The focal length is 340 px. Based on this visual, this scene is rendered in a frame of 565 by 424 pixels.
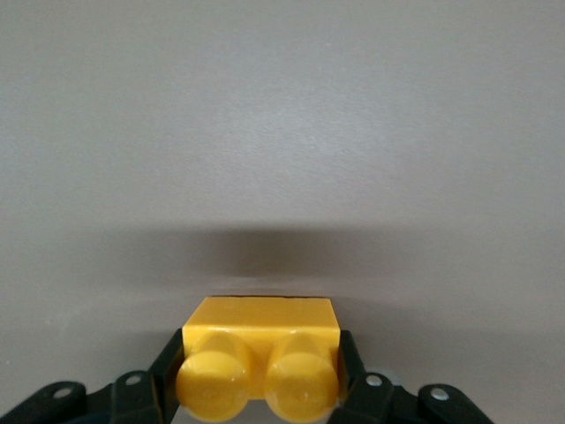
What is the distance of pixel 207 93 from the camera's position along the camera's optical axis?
17.0 centimetres

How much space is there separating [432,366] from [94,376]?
0.590ft

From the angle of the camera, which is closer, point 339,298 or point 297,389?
point 297,389

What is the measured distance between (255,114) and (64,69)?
0.322 ft

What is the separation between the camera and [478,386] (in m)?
0.181

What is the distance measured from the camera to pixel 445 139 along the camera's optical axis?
17.2 centimetres

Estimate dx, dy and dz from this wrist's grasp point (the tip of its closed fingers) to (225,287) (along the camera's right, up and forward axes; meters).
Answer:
(-0.021, 0.025, 0.013)

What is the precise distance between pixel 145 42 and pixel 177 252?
0.106m

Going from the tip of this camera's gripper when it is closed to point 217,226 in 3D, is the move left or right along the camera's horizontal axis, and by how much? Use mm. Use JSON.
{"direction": "left", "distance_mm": 24}

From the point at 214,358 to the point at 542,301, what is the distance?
17.0 cm

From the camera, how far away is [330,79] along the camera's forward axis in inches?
6.68

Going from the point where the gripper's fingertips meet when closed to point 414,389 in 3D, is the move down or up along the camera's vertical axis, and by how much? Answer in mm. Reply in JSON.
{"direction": "down", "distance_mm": 30}

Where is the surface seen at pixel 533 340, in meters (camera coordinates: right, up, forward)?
(0.131, -0.066, 0.179)

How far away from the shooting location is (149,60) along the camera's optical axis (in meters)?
0.169

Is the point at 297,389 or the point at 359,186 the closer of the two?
the point at 297,389

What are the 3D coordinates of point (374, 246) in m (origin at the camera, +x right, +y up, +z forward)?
(0.046, -0.015, 0.176)

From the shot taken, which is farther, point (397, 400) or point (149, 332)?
point (149, 332)

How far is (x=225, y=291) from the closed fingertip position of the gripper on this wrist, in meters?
0.033

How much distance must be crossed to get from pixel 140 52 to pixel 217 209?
3.41 inches

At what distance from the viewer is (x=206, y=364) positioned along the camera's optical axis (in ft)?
0.400

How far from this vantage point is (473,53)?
0.169m

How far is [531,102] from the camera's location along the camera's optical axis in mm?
171

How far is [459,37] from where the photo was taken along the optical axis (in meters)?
0.168

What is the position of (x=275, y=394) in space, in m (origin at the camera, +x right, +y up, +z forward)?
(-0.003, -0.065, 0.124)

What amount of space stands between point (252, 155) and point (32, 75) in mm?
117
